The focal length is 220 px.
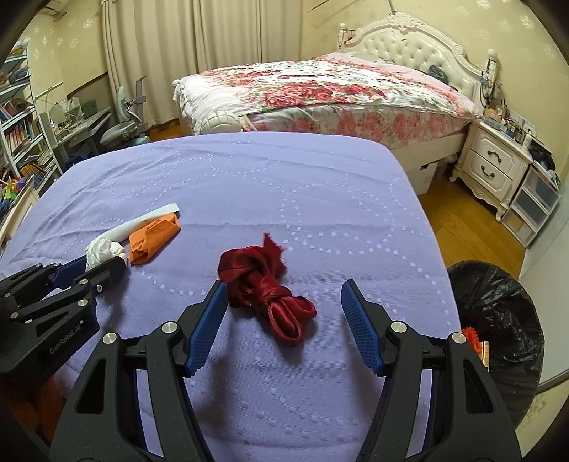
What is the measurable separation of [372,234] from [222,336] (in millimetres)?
135

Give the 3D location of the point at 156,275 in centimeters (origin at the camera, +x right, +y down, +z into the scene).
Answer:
(-10.2, 3.6, 14.9)

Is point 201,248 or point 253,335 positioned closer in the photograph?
point 253,335

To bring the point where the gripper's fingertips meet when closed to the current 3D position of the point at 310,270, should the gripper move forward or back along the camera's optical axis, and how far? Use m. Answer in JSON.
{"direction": "forward", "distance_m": 0.021}

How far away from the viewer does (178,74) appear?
6.088 feet

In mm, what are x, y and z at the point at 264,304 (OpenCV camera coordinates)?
(-12, 42, 117)

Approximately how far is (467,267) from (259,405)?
1.004ft

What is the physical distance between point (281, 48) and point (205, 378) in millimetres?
3239

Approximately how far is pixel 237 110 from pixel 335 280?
45.5 cm

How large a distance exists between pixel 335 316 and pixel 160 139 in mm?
2616

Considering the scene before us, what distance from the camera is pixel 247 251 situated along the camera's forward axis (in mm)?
129

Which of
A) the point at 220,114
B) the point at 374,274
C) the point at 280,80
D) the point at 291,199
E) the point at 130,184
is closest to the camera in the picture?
the point at 374,274

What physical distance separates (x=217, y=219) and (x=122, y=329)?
0.411 ft

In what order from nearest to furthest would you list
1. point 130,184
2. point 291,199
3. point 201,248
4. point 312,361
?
1. point 312,361
2. point 201,248
3. point 291,199
4. point 130,184

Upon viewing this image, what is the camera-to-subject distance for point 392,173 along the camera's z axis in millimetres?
234

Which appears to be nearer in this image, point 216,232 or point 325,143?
point 216,232

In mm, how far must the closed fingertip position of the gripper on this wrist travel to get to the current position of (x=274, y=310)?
19

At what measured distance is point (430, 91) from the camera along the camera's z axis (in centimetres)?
84.3

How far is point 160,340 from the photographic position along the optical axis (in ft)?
0.214

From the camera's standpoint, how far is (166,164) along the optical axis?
272 mm

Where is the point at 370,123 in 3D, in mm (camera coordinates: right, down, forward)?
(280, -350, 624)

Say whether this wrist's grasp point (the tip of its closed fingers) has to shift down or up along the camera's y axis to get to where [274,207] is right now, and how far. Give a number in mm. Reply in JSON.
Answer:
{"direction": "up", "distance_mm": 56}

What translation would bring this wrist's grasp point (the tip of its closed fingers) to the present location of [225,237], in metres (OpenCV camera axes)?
(-0.050, -0.030, 0.046)

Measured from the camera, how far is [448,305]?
120 mm

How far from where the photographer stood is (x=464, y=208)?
3.664ft

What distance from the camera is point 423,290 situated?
5.17 inches

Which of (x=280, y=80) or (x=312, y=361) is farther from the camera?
(x=280, y=80)
